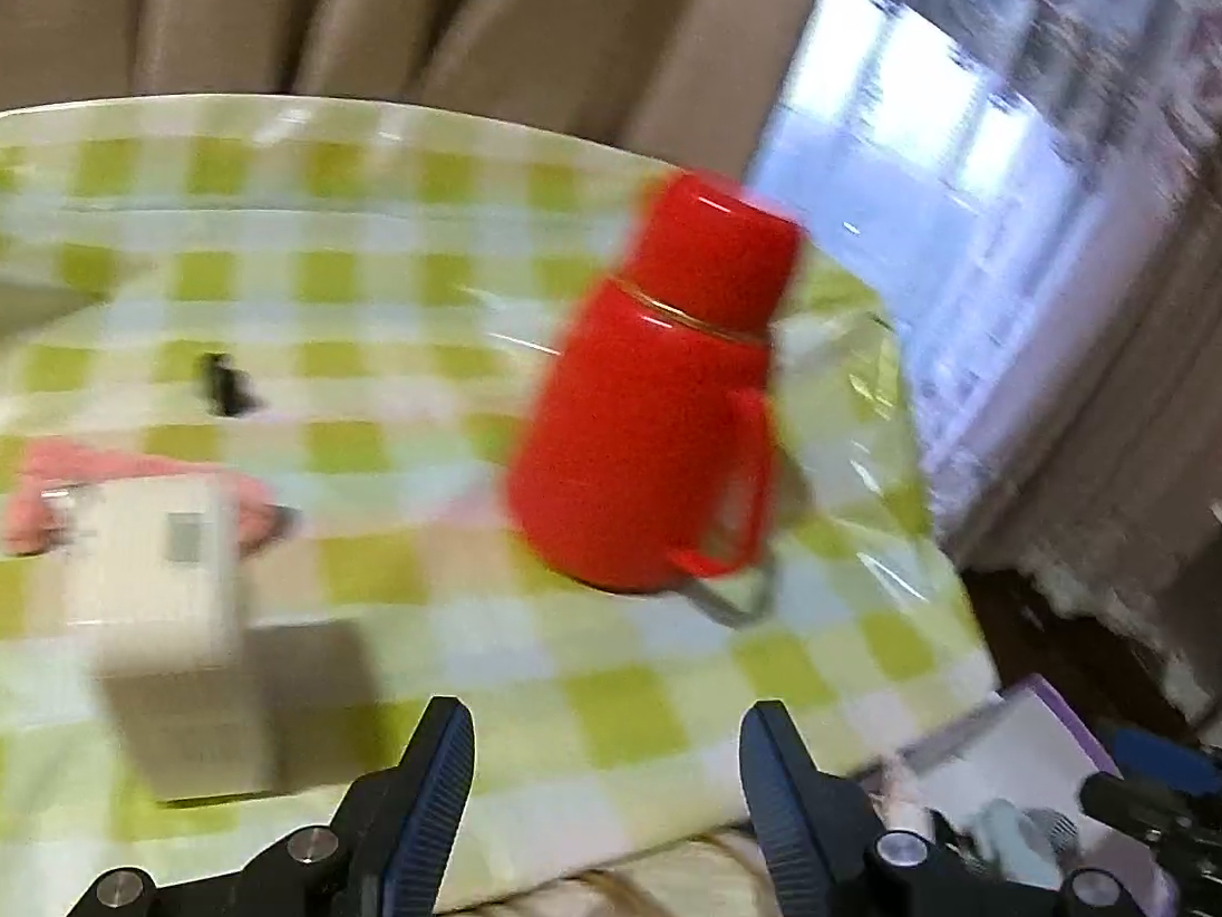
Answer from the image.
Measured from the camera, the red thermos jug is 13.6 inches away.
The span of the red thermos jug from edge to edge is 4.4 inches.
